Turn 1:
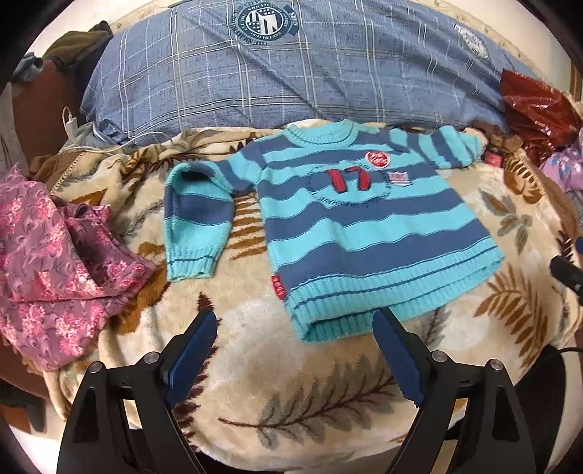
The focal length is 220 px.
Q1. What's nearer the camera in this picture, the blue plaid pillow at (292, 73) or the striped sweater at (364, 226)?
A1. the striped sweater

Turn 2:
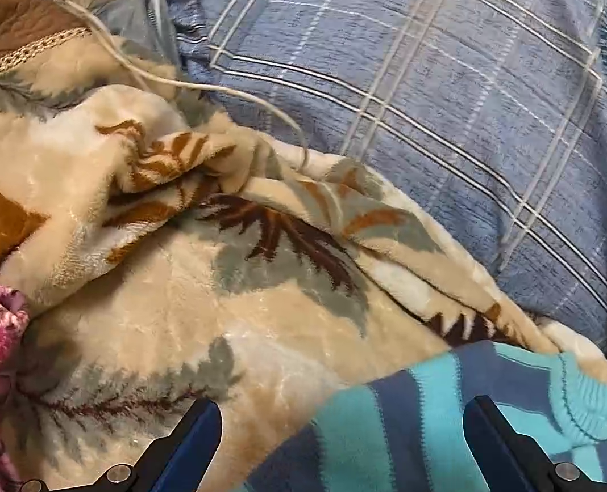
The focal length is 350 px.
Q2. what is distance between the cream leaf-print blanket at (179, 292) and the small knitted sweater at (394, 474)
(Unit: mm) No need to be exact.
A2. 169 mm

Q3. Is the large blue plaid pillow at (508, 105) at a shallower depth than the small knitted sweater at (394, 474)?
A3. no

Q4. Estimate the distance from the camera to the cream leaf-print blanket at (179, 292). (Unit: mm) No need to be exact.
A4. 217 mm

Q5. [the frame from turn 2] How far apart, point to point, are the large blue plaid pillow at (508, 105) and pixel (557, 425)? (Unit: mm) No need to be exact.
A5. 285 mm

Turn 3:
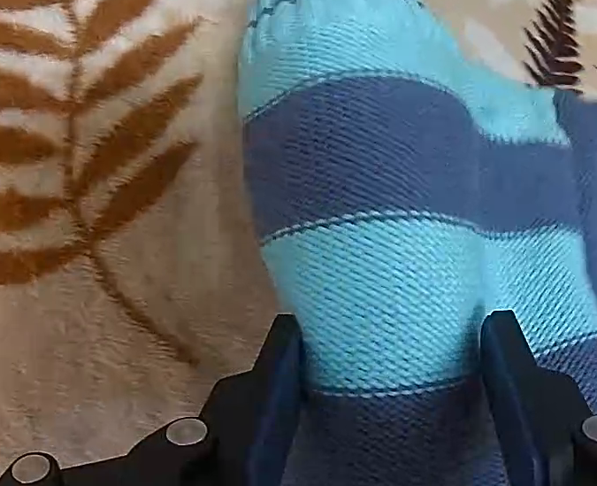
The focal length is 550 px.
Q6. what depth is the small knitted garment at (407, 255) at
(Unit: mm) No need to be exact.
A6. 120 mm

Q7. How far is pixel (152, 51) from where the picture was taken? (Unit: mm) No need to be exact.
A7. 196 mm

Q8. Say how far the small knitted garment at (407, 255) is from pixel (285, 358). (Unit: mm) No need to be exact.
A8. 36 mm

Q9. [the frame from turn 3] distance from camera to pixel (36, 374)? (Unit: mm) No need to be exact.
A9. 154 mm

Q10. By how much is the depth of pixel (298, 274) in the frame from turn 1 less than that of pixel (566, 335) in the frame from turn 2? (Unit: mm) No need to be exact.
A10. 54 mm

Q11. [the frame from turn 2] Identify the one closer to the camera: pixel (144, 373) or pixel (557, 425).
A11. pixel (144, 373)

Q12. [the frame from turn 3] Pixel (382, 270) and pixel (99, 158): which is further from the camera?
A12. pixel (99, 158)

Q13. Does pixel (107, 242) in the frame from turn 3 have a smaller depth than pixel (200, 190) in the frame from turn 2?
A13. yes

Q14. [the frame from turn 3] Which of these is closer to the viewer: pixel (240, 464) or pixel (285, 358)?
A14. pixel (240, 464)

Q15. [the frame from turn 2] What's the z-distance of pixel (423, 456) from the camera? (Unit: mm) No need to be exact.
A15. 163 mm

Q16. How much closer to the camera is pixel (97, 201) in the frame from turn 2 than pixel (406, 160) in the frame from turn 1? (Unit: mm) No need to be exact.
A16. 202 mm

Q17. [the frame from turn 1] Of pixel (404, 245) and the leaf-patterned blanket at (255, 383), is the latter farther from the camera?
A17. no

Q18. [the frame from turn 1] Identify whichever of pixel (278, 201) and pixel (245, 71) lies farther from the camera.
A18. pixel (245, 71)

